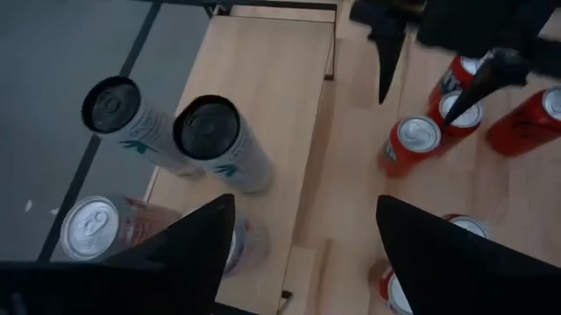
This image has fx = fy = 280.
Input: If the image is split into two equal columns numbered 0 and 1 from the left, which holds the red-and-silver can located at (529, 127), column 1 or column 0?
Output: column 1
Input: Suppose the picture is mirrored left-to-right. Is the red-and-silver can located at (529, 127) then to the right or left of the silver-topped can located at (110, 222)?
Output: left
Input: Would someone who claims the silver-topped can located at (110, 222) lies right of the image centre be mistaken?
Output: yes
